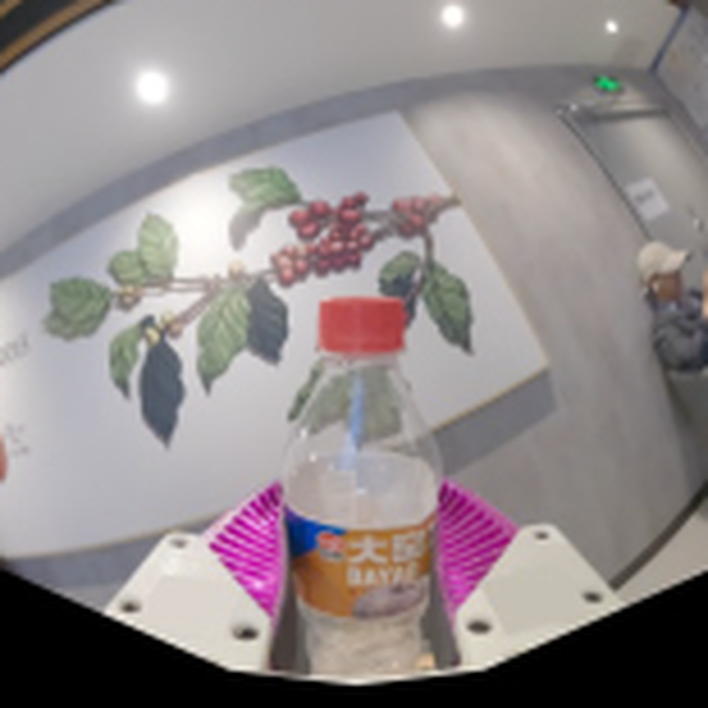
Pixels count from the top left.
(1) Tell me the distance from the viewpoint to pixel x=372, y=143. I need it in m. Leave out the unit.
Solution: 1.48
(2) Say whether pixel x=468, y=2 sits closer to the lens than pixel x=536, y=43 does. True or false?
Solution: true
(3) what is the distance from camera to pixel x=121, y=180 minus the distance to pixel x=212, y=472
I need it in m. Leave out the unit.
Solution: 0.28
(4) I need to know which is nearer the camera, pixel x=486, y=79 or pixel x=399, y=2.
Solution: pixel x=399, y=2
(5) Pixel x=121, y=180 is how far from pixel x=372, y=143, in m? Leave out the unit.
Solution: 1.13
